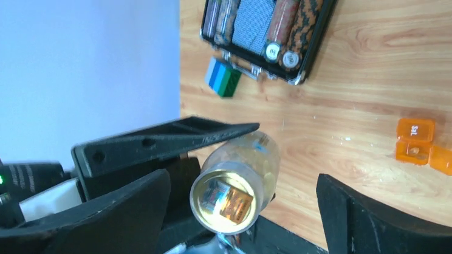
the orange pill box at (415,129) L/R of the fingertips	Right.
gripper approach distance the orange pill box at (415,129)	15 cm.
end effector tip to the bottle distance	1 cm.
